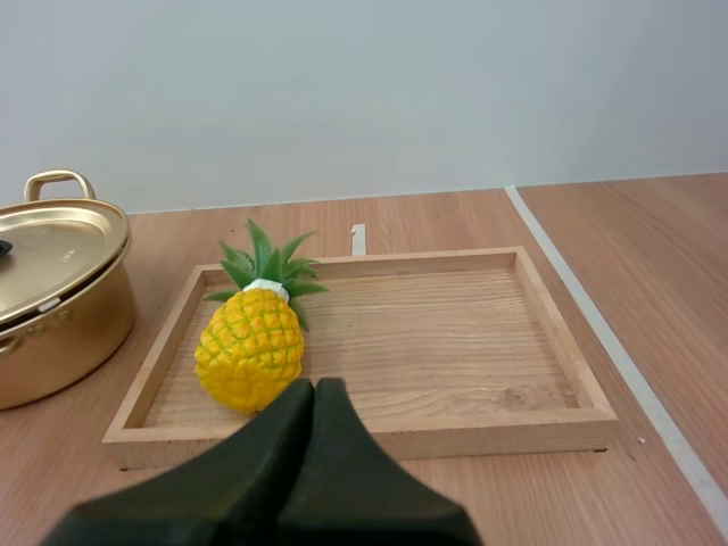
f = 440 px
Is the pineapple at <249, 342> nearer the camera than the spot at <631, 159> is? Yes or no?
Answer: Yes.
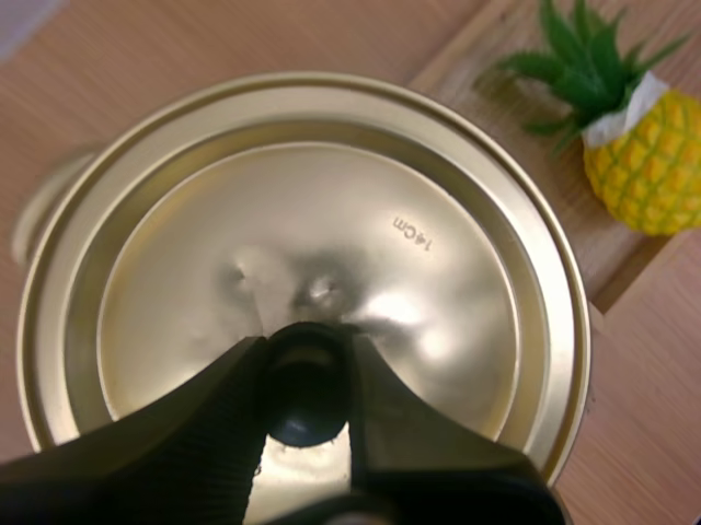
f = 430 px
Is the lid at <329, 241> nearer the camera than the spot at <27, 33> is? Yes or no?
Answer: Yes.
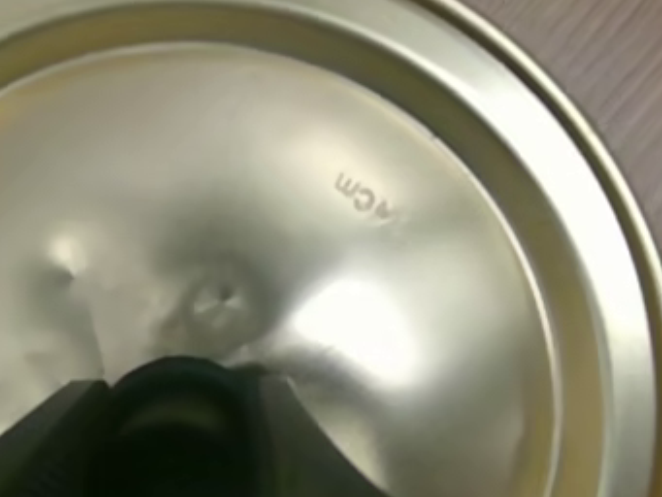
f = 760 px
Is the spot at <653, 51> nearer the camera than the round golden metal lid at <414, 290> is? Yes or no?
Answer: No.
